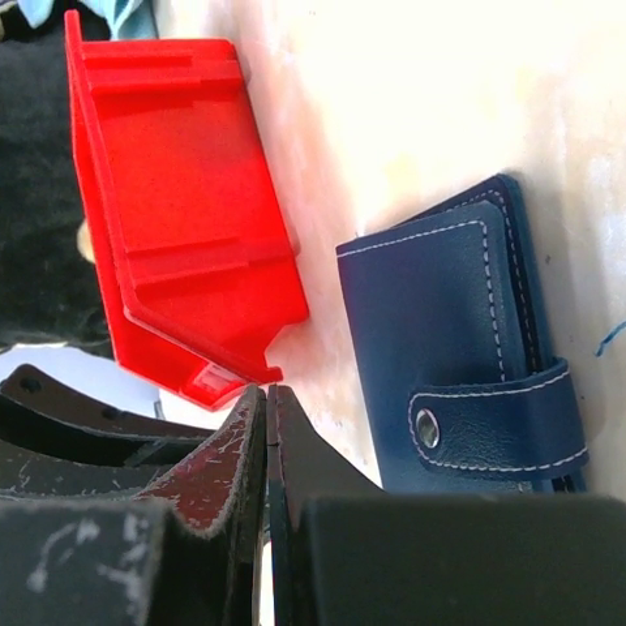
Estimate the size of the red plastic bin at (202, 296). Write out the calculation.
Actual span ~ 17.7 cm
Edges: (146, 40), (226, 400)
Span in the image = sqrt((226 - 146)**2 + (400 - 40)**2) = 369 px
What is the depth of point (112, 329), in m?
0.322
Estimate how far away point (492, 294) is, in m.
0.120
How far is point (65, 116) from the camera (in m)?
0.493
